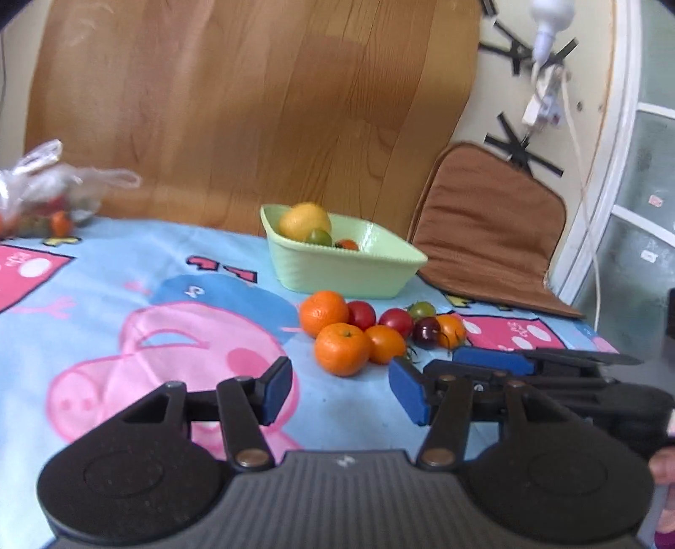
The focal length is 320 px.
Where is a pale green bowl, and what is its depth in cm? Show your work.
Pixel: (376, 271)
Endpoints: (269, 244), (417, 270)
Size in the image = sqrt((417 - 269)**2 + (270 - 244)**2) = 150 px
Real size ~ 15.2 cm
Depth = focal length * real size / size in the image = 320 * 15.2 / 150 = 32.4 cm
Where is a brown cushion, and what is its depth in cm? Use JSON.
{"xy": [488, 225], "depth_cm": 52.5}
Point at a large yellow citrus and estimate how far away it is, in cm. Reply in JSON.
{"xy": [303, 218], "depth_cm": 34.4}
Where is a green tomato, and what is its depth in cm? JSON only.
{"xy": [420, 309], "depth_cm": 29.2}
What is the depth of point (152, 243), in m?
0.307
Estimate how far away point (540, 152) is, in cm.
49.3
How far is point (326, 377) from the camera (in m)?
0.204
